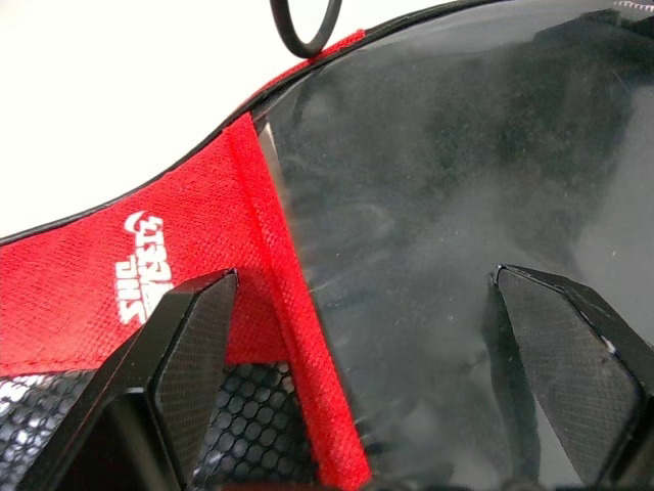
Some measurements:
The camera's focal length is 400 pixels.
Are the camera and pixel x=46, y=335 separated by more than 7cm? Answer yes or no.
yes
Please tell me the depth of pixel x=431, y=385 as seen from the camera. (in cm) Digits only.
10.0
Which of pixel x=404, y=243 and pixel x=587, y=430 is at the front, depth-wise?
pixel x=587, y=430
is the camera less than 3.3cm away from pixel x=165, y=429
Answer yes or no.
no
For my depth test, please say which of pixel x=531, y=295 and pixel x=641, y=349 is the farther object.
pixel x=531, y=295
